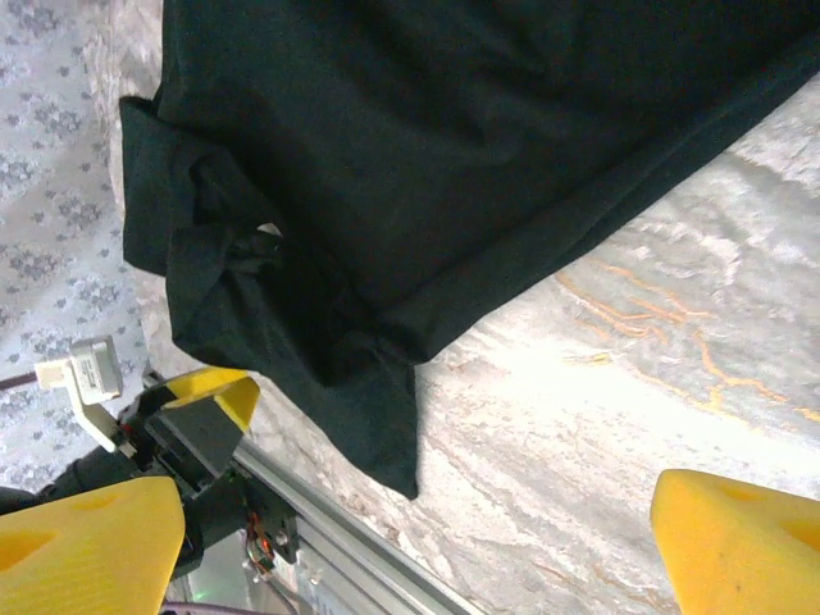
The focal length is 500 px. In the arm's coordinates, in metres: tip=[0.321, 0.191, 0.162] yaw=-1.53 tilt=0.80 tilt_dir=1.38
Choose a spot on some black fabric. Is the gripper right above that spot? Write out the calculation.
Black fabric: at (437, 153)
Spot straight below the gripper: (681, 320)
Error right in the picture ≈ -0.115 m
Error up in the picture ≈ 0.067 m
Picture right, in the arm's axes = (cos(yaw), sin(yaw)) = (cos(-1.53), sin(-1.53)) = (0.041, -0.999)
Picture up, in the arm's axes = (-sin(yaw), cos(yaw)) = (0.999, 0.041)
Move = error right × picture right + error up × picture up = -0.115 × (0.041, -0.999) + 0.067 × (0.999, 0.041) = (0.062, 0.118) m
Goal = tip + move = (0.321, 0.191) + (0.062, 0.118) = (0.383, 0.309) m
Distance to move = √(0.062² + 0.118²) = 0.133 m
Lined up (within 0.02 m)? 0.133 ≥ 0.02, so no
